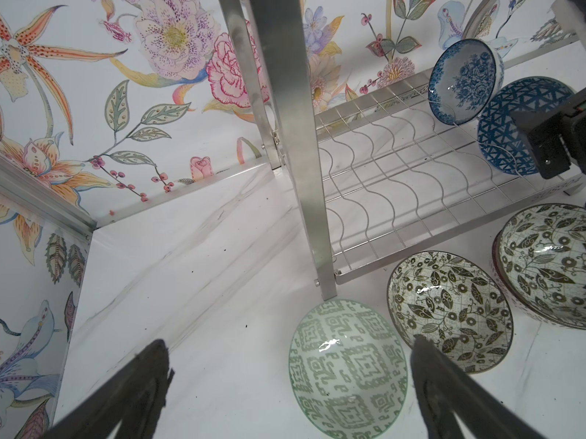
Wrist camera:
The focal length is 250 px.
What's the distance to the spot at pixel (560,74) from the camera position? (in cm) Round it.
I'd estimate 48 centimetres.
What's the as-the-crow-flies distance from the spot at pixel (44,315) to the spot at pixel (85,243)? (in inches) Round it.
Looks like 6 inches.
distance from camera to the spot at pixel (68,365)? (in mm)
About 368 millimetres from the camera.
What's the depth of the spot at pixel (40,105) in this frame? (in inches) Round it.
14 inches, roughly.
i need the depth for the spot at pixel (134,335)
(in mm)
The depth is 373 millimetres.
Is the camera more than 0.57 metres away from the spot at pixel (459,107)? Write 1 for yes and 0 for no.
0
